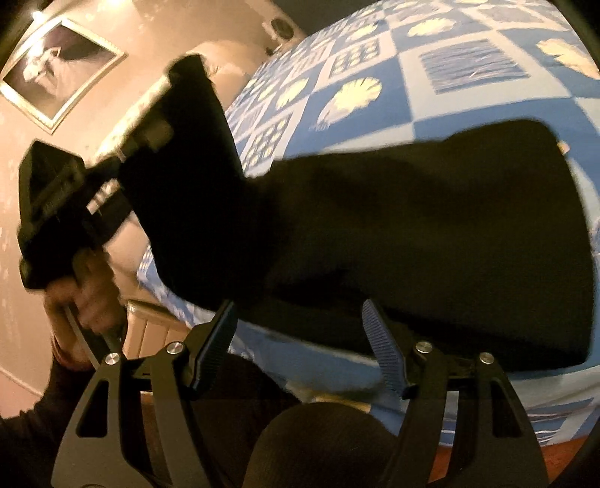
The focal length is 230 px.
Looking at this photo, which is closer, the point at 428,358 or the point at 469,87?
the point at 428,358

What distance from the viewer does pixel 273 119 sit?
548mm

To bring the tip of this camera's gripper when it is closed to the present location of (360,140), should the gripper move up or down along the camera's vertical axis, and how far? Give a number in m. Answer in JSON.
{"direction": "up", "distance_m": 0.165}

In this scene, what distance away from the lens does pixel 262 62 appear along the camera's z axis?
1468 millimetres

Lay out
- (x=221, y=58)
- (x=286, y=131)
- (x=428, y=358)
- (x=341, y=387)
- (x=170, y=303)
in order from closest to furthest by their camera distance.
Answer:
(x=428, y=358) → (x=341, y=387) → (x=286, y=131) → (x=170, y=303) → (x=221, y=58)

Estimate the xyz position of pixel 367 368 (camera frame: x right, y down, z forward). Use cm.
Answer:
(4.9, 9.1, 14.4)

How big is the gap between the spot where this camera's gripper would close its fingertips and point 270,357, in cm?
12.3

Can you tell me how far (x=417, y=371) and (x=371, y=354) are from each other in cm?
9.3

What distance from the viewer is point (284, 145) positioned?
1.348 feet

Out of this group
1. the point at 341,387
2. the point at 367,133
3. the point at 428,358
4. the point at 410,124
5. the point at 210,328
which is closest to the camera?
the point at 428,358

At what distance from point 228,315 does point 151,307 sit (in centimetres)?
115.5

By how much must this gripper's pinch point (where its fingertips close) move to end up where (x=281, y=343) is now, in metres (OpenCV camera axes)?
(-0.019, 0.062, 0.080)

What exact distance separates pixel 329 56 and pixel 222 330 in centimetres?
78.7

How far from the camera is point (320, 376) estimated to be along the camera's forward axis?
0.168 metres

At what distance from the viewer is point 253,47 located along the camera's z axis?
144.9cm

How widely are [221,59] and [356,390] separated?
6.369ft

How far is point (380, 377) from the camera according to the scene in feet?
0.442

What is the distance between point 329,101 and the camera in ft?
1.245

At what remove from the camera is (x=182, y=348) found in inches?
2.81

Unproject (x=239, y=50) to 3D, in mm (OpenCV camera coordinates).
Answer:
(-495, -1548, 1337)

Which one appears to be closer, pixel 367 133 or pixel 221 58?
pixel 367 133

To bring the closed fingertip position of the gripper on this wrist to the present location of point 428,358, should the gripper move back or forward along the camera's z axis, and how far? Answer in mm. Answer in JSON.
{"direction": "back", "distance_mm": 65}

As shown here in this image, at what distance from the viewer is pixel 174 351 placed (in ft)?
0.228

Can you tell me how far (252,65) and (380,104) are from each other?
5.594 ft

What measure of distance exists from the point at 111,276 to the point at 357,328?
0.212m

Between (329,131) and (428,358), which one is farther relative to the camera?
(329,131)

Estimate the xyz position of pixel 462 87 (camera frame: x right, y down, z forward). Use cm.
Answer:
(19.8, -18.9, 18.1)
